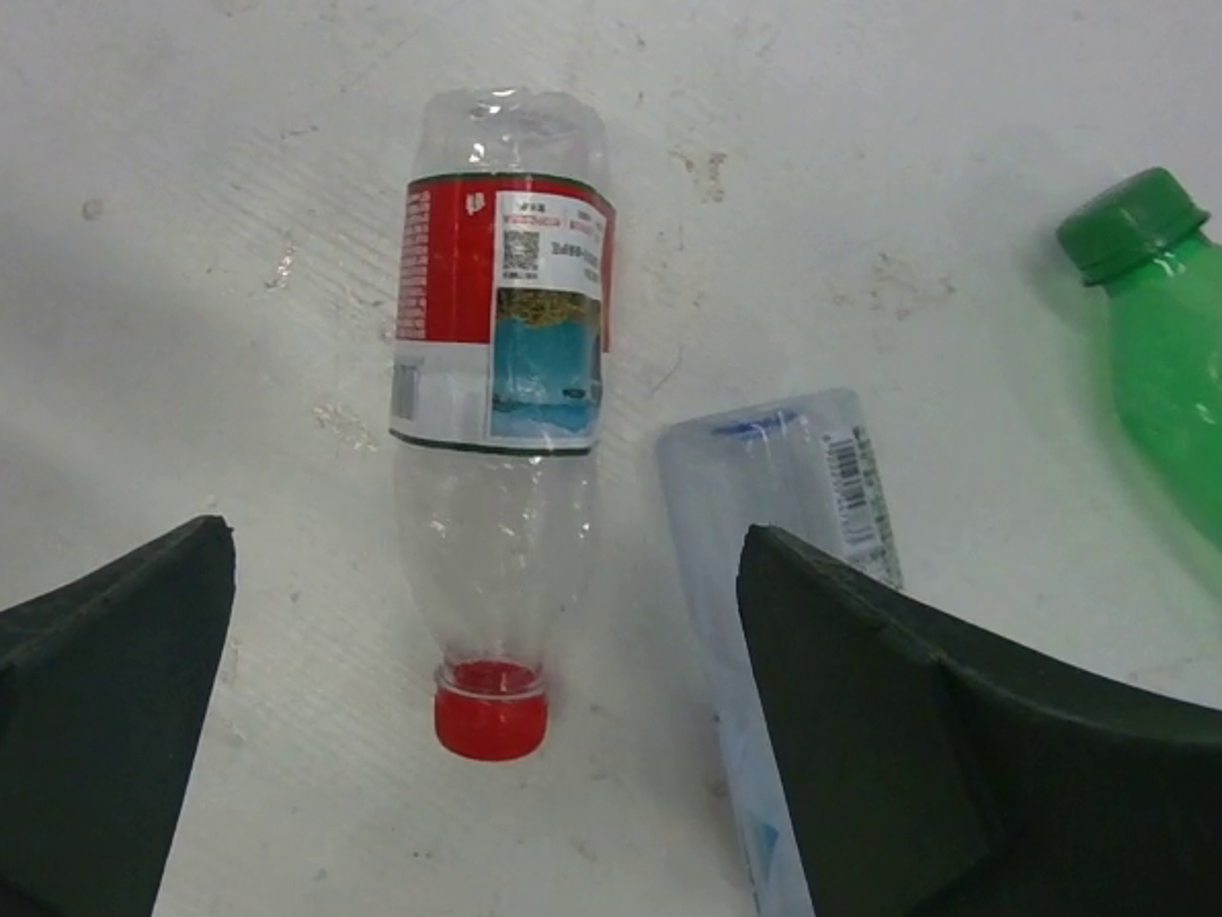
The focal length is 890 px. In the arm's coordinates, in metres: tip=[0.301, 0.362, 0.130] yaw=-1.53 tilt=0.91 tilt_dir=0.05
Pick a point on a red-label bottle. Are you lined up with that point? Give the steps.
Red-label bottle: at (499, 399)
Going straight down, the gripper lands at: (491, 505)
Error right in the picture ~ 0.002 m
Error up in the picture ~ 0.028 m
Picture right, in the arm's axes = (cos(yaw), sin(yaw)) = (cos(-1.53), sin(-1.53)) = (0.041, -0.999)
Picture up, in the arm's axes = (-sin(yaw), cos(yaw)) = (0.999, 0.041)
Move = error right * picture right + error up * picture up = 0.002 * (0.041, -0.999) + 0.028 * (0.999, 0.041) = (0.028, -0.001) m
Goal = tip + move = (0.301, 0.362) + (0.028, -0.001) = (0.329, 0.361) m
Length of the move = sqrt(0.028**2 + (-0.001)**2) = 0.028 m
Lined up (within 0.02 m)? 0.028 >= 0.02, so no
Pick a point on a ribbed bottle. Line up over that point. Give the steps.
Ribbed bottle: at (745, 481)
Going straight down, the gripper lands at: (491, 505)
Error right in the picture ~ 0.067 m
Error up in the picture ~ 0.008 m
Picture right, in the arm's axes = (cos(yaw), sin(yaw)) = (cos(-1.53), sin(-1.53)) = (0.041, -0.999)
Picture up, in the arm's axes = (-sin(yaw), cos(yaw)) = (0.999, 0.041)
Move = error right * picture right + error up * picture up = 0.067 * (0.041, -0.999) + 0.008 * (0.999, 0.041) = (0.011, -0.067) m
Goal = tip + move = (0.301, 0.362) + (0.011, -0.067) = (0.312, 0.295) m
Length of the move = sqrt(0.011**2 + (-0.067)**2) = 0.068 m
Already lined up (within 0.02 m)? 0.068 >= 0.02, so no
